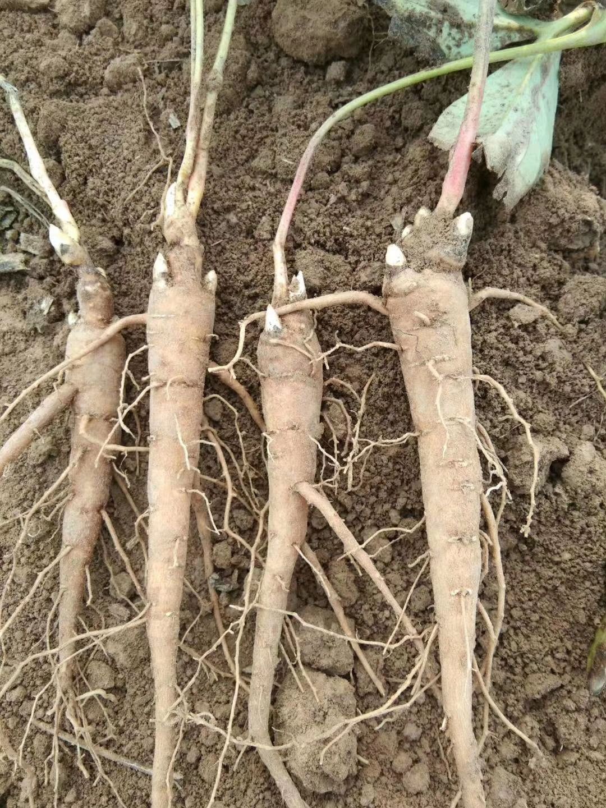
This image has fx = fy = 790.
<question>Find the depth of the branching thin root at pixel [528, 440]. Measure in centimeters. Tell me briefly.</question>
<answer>The distance from the camera to the branching thin root at pixel [528, 440] is 30.2 cm.</answer>
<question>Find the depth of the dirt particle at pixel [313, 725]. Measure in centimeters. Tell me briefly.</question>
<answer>The distance from the camera to the dirt particle at pixel [313, 725] is 29.7 cm.</answer>
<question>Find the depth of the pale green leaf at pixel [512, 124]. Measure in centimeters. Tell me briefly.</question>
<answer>The distance from the camera to the pale green leaf at pixel [512, 124] is 31.4 cm.</answer>
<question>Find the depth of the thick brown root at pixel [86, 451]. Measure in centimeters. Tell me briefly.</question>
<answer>The distance from the camera to the thick brown root at pixel [86, 451] is 33.3 cm.</answer>
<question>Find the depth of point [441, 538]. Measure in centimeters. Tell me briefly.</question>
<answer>The distance from the camera to point [441, 538] is 29.5 cm.</answer>
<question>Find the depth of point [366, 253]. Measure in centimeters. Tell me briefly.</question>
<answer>The distance from the camera to point [366, 253] is 32.9 cm.</answer>
